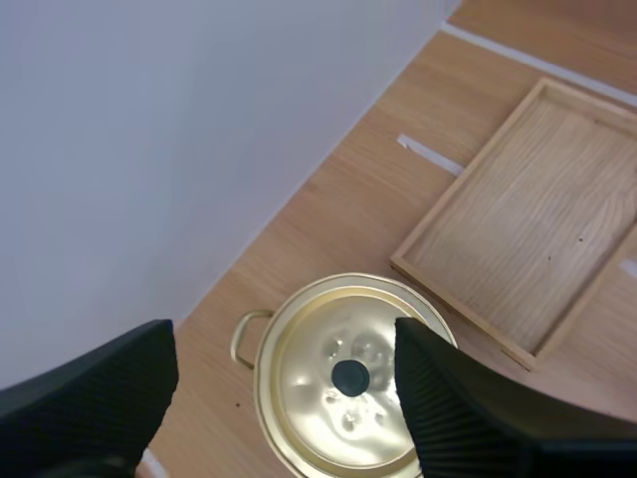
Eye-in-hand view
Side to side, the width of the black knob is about twenty-six millimetres.
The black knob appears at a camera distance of two hundred sixty-six millimetres.
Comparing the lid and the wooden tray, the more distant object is the wooden tray.
